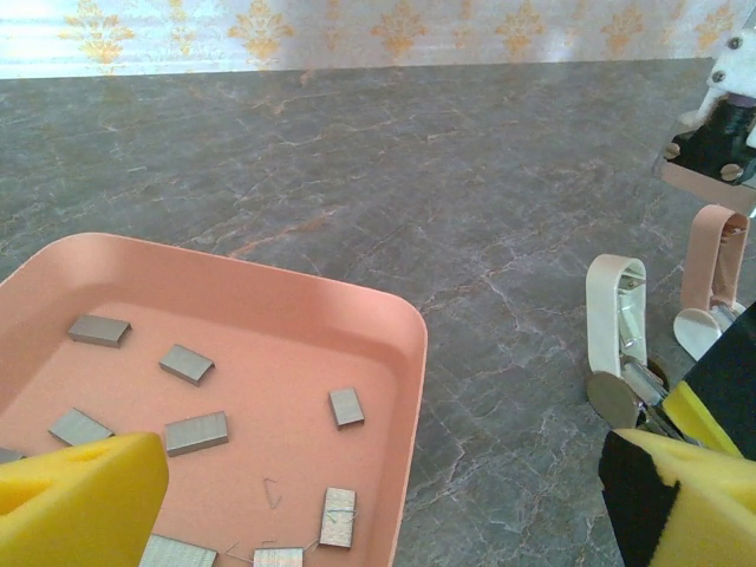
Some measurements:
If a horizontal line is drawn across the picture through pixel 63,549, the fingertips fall above it.
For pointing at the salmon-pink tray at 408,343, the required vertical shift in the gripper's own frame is down.
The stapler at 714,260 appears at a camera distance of 23.7 centimetres.
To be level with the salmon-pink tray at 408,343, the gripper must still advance 11.2 centimetres.
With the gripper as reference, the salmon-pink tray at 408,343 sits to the right.
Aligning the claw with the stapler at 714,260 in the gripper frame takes 17.3 centimetres right and 2.0 centimetres down.
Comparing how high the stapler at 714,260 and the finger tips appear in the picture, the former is higher.
